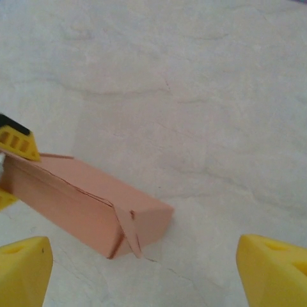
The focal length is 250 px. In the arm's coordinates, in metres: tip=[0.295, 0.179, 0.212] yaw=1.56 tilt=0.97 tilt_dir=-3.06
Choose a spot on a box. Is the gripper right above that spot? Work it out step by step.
Box: at (85, 199)
Where the gripper would land: (169, 278)
Gap right in the image ~ -0.057 m
Gap up in the image ~ 0.050 m
Image right, in the arm's axes = (cos(yaw), sin(yaw)) = (cos(1.56), sin(1.56)) = (0.011, 1.000)
Image up, in the arm's axes = (-sin(yaw), cos(yaw)) = (-1.000, 0.011)
Move = gap right * image right + gap up * image up = -0.057 * (0.011, 1.000) + 0.050 * (-1.000, 0.011) = (-0.051, -0.056) m
Target = tip + move = (0.295, 0.179) + (-0.051, -0.056) = (0.244, 0.123) m
Length of the move = sqrt((-0.051)**2 + (-0.056)**2) = 0.076 m
Lined up (within 0.02 m)? 0.076 >= 0.02, so no
